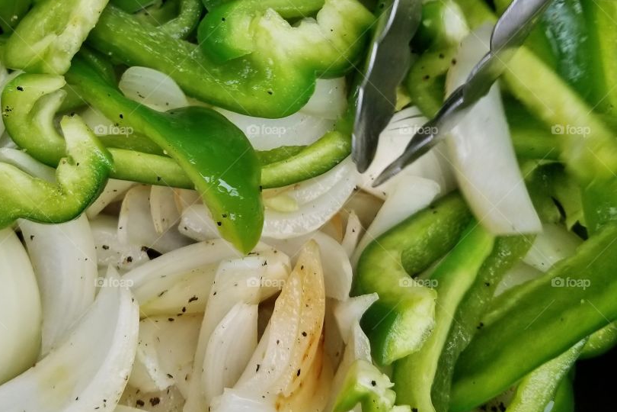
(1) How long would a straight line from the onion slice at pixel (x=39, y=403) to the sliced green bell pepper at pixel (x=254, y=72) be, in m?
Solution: The distance is about 0.108 m.
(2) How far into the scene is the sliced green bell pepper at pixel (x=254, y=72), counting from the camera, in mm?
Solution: Roughly 373 mm from the viewpoint.
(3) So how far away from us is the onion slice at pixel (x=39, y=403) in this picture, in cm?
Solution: 35.7 cm, roughly.
